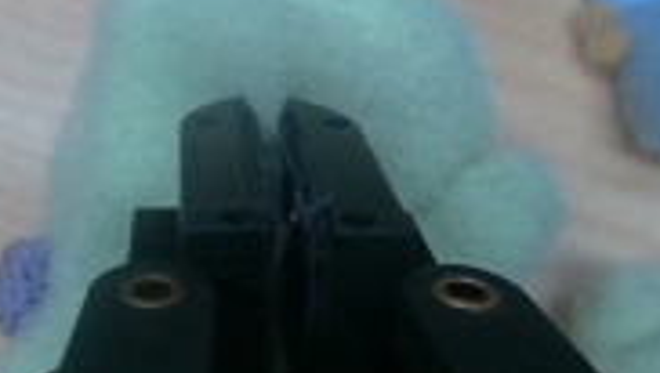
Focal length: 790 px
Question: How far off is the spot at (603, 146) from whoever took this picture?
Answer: Roughly 0.204 metres from the viewpoint.

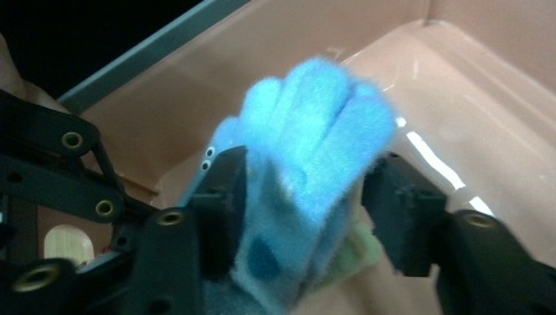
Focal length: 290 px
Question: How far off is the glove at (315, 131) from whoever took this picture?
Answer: Roughly 0.085 metres from the viewpoint.

